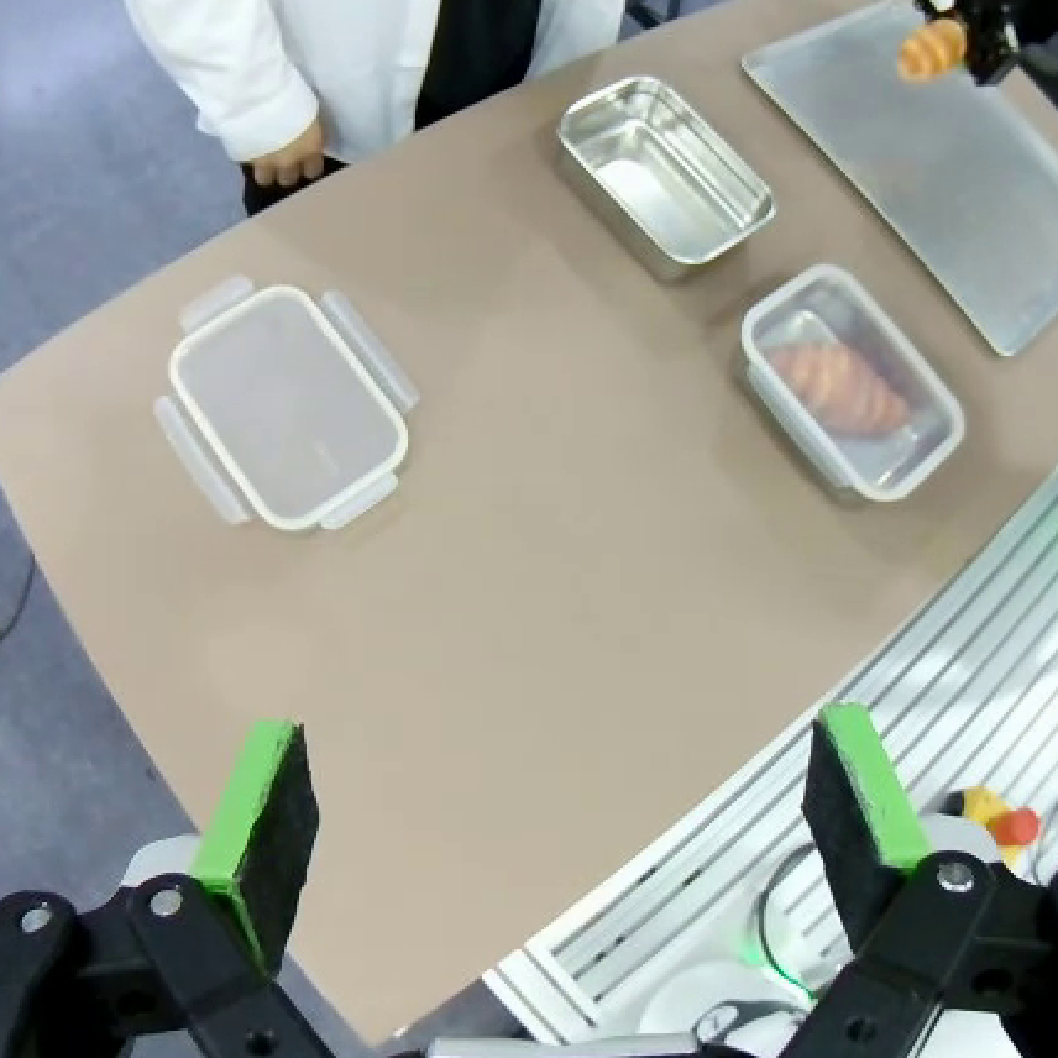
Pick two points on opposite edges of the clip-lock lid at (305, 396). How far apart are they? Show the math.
Actual span ≈ 13.2 cm
Edge pixels: (218, 459), (356, 360)
Apparent span = √((356 − 218)² + (459 − 360)²) = 170 px
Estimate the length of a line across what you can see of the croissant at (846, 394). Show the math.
Actual span ≈ 10.7 cm
Edge pixels: (799, 344), (884, 434)
Apparent span = √((884 − 799)² + (434 − 344)²) = 124 px
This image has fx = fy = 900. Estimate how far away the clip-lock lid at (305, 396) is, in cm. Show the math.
Depth = focal length × actual span / apparent span = 900 × 13.2 / 170 = 69.9 cm
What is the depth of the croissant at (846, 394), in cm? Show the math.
Depth = focal length × actual span / apparent span = 900 × 10.7 / 124 = 77.7 cm
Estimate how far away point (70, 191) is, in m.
1.644
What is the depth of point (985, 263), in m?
0.835
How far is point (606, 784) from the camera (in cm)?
62.7
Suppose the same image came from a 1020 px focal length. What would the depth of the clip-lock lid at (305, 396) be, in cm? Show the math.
Depth = focal length × actual span / apparent span = 1020 × 13.2 / 170 = 79.2 cm
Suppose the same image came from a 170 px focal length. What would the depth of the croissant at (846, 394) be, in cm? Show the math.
Depth = focal length × actual span / apparent span = 170 × 10.7 / 124 = 14.7 cm
